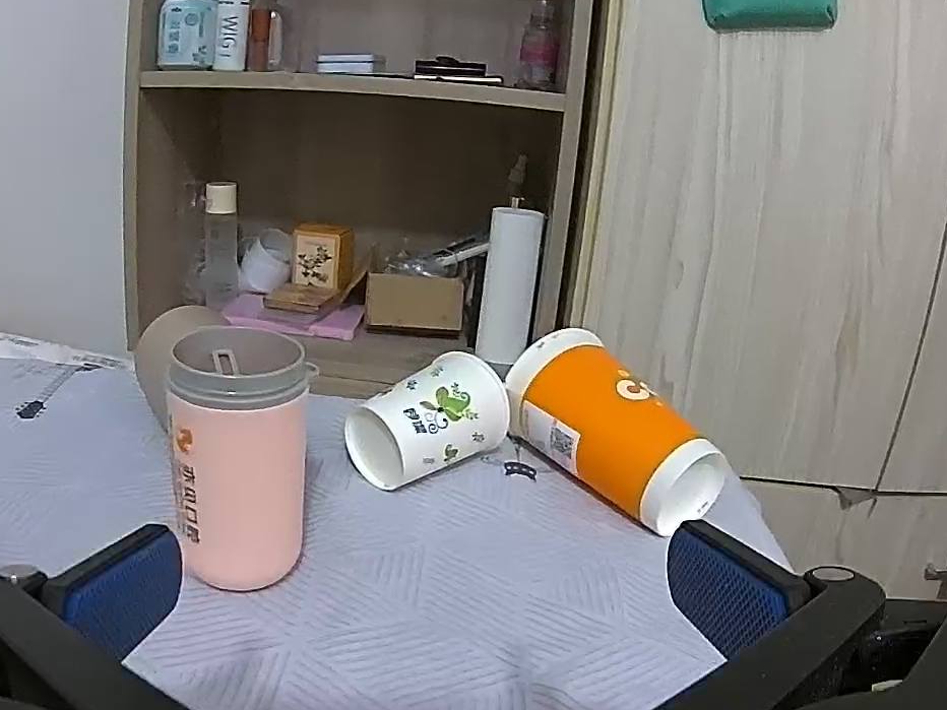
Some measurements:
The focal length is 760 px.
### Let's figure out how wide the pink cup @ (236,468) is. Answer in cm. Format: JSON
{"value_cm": 5.6}

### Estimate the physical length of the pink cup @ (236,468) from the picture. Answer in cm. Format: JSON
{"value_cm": 11.9}

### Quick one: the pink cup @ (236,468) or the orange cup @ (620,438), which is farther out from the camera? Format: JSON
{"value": "orange cup"}

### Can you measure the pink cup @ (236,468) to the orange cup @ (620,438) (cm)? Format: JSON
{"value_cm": 22.3}

